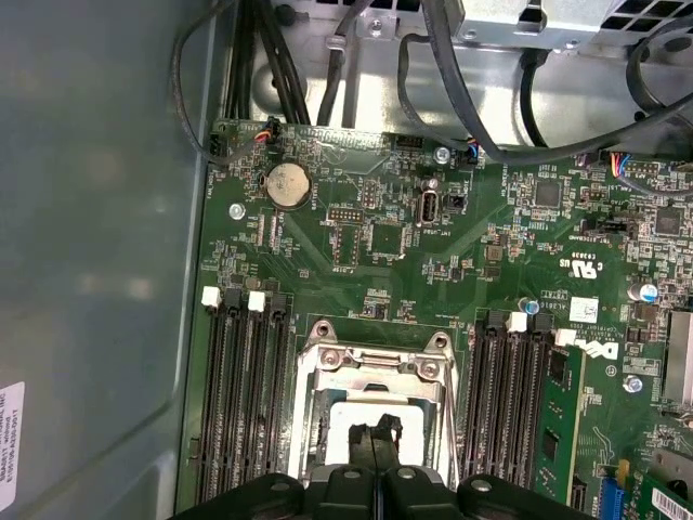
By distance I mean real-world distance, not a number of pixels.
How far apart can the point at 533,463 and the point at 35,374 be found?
0.201 m

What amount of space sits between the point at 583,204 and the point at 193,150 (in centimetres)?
18.6

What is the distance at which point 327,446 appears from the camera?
200 millimetres

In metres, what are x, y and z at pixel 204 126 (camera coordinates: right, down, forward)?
(-0.066, -0.066, 0.201)

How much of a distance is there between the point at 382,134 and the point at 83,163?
13.1 cm

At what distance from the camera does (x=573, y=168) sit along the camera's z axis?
0.674ft

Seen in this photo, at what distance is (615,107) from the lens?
218mm

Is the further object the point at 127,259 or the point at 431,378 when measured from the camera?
the point at 431,378

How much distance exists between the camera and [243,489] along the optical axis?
99 mm

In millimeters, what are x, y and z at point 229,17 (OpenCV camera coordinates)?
(-59, -126, 216)

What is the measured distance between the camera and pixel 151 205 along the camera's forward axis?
0.161 m

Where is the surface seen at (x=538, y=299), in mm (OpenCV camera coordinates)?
(93, 16, 205)

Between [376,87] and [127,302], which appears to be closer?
[127,302]

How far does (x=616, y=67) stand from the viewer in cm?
21.9

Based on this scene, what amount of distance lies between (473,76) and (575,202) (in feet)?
0.269

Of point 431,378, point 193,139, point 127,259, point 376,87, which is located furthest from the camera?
point 376,87

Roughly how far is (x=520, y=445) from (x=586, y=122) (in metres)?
0.165

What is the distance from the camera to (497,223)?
206 mm

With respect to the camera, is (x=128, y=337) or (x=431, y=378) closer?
(x=128, y=337)

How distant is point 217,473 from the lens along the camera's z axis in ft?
0.674

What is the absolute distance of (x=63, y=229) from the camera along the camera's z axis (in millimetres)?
114

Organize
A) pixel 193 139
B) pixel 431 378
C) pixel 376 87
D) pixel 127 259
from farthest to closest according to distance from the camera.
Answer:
pixel 376 87
pixel 431 378
pixel 193 139
pixel 127 259

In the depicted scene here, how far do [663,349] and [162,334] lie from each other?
9.15 inches
